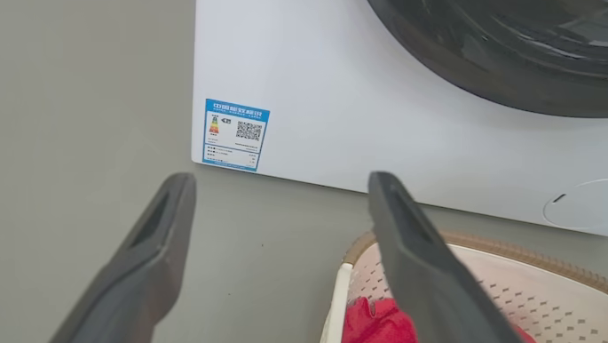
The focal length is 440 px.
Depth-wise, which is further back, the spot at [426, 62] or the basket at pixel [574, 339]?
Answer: the basket at pixel [574, 339]
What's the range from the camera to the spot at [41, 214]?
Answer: 46.7 centimetres
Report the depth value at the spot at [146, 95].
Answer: 59.0 centimetres
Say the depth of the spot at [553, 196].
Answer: 51.3 centimetres
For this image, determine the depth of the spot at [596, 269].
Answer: 57.3 centimetres
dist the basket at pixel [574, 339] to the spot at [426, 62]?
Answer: 30.2 centimetres
